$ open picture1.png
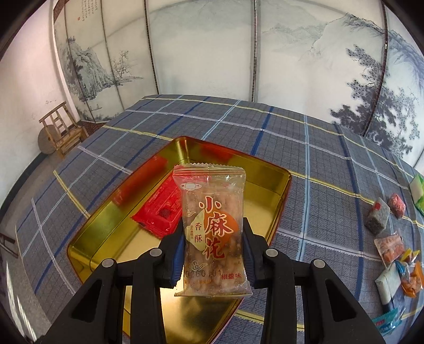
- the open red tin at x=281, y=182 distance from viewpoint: 19.9cm
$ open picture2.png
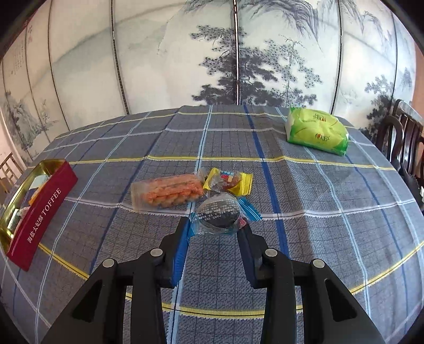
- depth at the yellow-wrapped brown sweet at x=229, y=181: 19.6cm
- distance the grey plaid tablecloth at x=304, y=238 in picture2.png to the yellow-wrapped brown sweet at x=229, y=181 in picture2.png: 11.2cm
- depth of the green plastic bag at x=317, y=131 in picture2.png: 25.6cm
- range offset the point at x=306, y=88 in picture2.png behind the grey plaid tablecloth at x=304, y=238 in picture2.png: 39.1cm
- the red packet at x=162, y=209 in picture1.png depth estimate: 19.6cm
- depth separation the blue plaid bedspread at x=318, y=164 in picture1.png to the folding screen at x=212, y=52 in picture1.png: 24.5cm
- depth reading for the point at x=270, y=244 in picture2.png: 15.5cm
